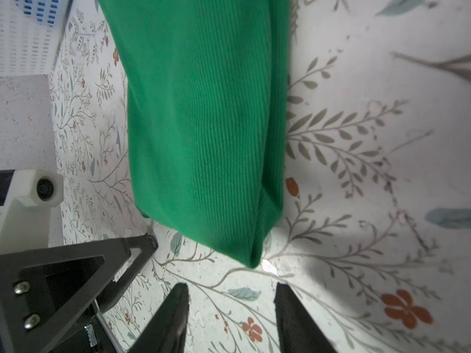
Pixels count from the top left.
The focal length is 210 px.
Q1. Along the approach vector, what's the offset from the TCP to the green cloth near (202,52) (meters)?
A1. 0.049 m ahead.

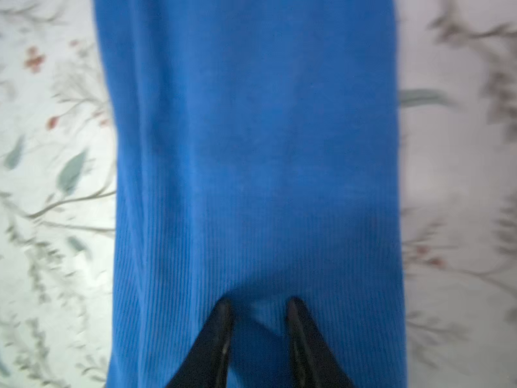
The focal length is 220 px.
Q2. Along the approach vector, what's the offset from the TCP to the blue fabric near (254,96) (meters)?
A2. 0.041 m ahead.

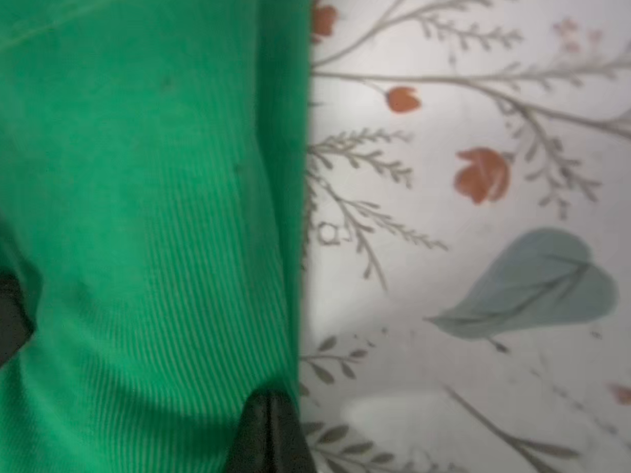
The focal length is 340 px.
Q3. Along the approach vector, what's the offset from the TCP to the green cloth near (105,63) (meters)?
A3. 0.022 m ahead.

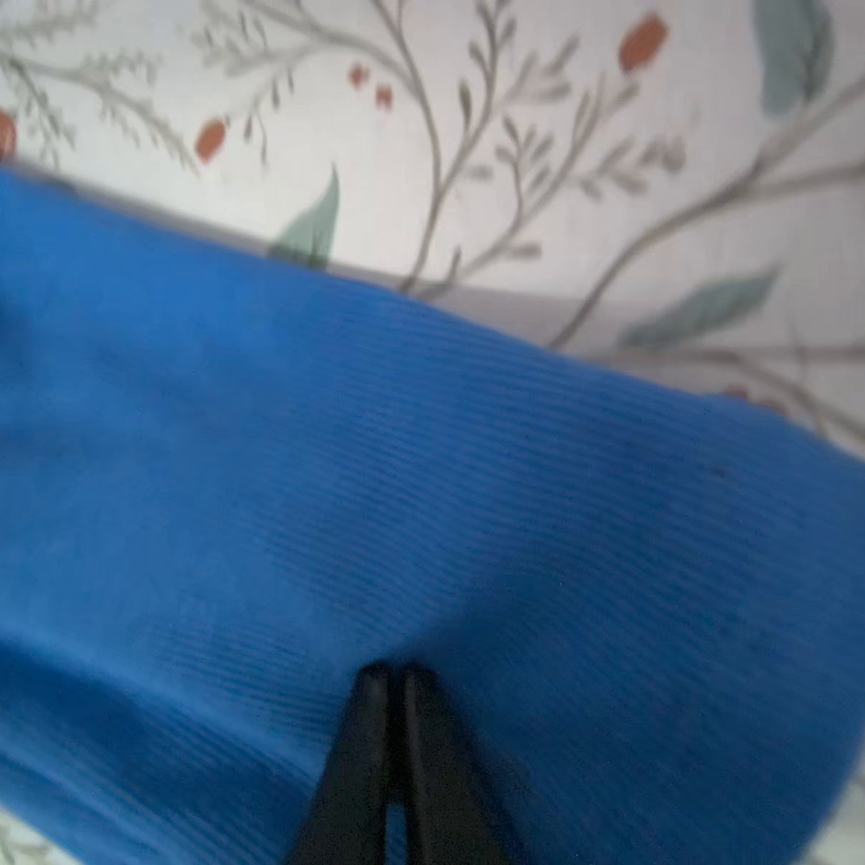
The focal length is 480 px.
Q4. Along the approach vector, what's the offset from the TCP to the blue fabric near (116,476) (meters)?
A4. 0.024 m ahead.

